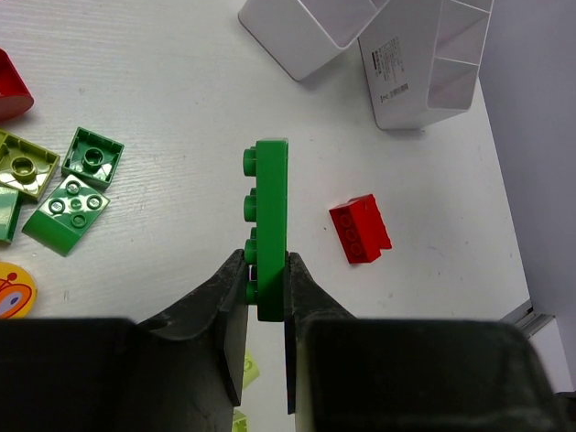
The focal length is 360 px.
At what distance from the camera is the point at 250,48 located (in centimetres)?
35.9

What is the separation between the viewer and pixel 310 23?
0.32 meters

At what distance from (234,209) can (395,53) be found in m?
0.26

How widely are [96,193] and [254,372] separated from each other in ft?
0.61

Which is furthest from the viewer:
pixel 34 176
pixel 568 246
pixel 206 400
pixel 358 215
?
pixel 568 246

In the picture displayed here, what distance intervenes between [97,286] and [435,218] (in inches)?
16.40

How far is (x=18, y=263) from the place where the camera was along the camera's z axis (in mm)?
233

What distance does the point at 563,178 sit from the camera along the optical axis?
59.3 centimetres

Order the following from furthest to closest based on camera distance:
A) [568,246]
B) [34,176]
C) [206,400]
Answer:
1. [568,246]
2. [34,176]
3. [206,400]

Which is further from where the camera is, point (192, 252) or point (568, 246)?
point (568, 246)

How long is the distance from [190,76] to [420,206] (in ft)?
1.07

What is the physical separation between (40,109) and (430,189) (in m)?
0.45

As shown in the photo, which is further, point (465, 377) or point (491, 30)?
point (491, 30)

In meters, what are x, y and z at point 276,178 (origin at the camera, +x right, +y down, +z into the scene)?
(-0.004, -0.012, 0.117)

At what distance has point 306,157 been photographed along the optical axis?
0.38 metres

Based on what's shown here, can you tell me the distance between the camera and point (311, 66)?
0.36 m

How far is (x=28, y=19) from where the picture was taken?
25.5 centimetres

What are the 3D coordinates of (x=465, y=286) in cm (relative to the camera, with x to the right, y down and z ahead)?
(25.2, 10.1, 51.2)

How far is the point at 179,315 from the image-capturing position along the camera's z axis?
8.1 centimetres

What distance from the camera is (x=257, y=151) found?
11.5 cm

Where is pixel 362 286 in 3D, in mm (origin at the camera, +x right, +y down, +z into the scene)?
(82, 78, 402)

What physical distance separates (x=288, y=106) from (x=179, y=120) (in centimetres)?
12.1

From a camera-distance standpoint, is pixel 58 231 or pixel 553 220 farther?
pixel 553 220
